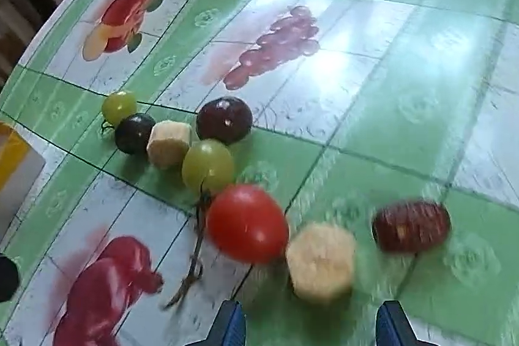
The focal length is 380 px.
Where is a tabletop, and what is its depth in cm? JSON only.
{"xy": [516, 125], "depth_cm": 15.9}
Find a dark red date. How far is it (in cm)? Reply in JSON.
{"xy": [412, 226], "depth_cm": 13.5}
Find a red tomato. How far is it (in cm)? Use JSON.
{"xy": [248, 223], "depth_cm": 14.4}
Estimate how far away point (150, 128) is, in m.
0.21
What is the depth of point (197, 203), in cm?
18.5
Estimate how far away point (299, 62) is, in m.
0.22
